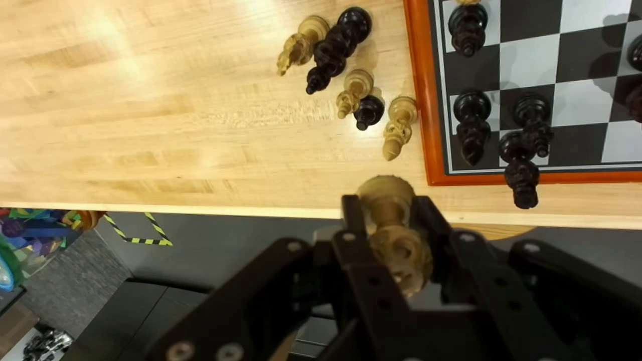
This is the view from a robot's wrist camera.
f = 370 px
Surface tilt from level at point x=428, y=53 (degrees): 7
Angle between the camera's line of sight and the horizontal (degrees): 47
